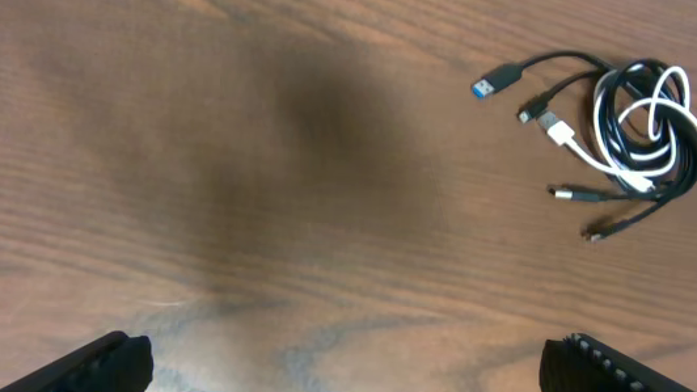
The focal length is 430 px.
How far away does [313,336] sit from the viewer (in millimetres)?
255

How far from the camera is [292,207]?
0.886 ft

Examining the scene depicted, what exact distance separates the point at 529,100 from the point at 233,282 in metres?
0.254

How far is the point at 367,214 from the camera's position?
27.9 cm

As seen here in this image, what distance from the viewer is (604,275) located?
307 millimetres

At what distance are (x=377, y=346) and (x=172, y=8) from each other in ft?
0.844

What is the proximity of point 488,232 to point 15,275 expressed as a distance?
28.7 centimetres

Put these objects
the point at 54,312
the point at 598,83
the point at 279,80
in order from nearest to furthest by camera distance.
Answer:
the point at 54,312
the point at 279,80
the point at 598,83

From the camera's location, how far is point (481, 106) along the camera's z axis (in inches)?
12.47

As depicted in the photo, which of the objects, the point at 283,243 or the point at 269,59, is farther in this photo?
the point at 269,59

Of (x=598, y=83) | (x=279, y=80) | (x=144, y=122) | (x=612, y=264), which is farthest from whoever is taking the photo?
(x=598, y=83)

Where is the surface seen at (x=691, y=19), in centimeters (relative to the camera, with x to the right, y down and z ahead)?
(31.1, -16.1, 38.7)

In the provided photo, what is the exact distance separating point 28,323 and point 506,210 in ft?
0.986

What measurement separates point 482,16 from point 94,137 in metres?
0.290

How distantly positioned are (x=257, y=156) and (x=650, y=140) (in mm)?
312

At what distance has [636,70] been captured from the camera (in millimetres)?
325

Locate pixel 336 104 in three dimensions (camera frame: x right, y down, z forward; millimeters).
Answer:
(-8, -62, 293)

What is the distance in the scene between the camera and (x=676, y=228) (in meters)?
0.330

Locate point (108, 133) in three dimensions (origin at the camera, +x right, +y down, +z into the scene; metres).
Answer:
(-0.145, -0.038, 0.257)

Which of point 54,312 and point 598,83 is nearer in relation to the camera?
point 54,312

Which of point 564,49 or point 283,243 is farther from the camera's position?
point 564,49

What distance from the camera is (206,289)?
0.814ft

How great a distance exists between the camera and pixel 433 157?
0.299 meters
